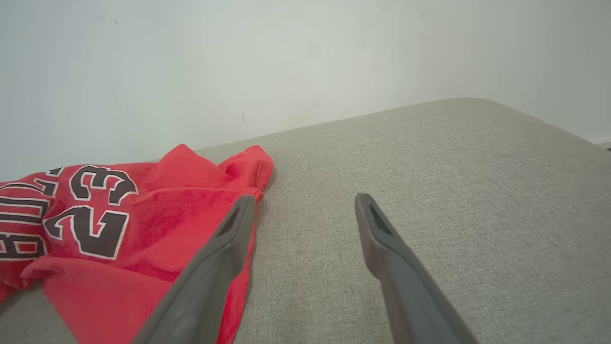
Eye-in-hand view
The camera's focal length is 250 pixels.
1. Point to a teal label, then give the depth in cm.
I can't see the teal label here.
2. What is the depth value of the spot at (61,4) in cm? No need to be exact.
Approx. 52 cm.
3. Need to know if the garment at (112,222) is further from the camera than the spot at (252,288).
Yes.
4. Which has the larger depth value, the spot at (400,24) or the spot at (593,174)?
The spot at (400,24).
